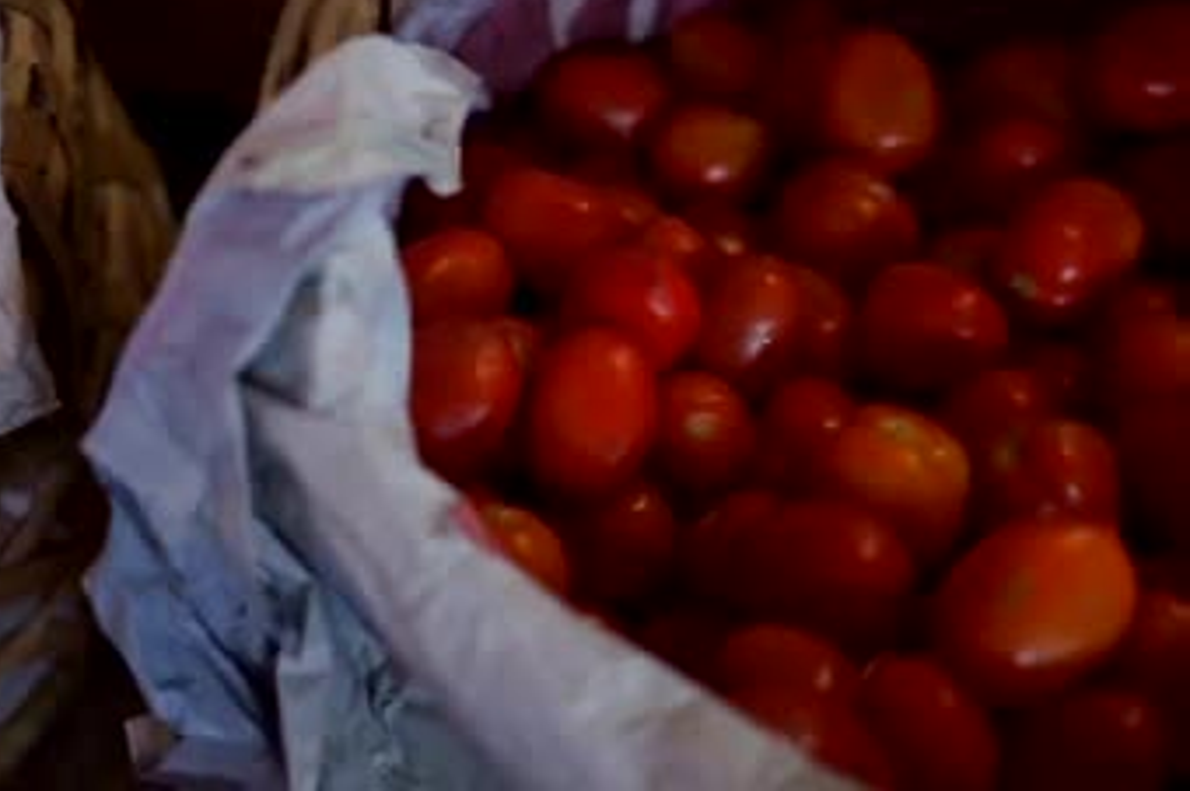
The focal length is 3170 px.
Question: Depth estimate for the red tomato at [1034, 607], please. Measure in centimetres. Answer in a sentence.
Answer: Its depth is about 87.7 cm.

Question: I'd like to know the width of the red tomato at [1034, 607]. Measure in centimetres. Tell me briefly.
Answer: About 4.6 cm across.

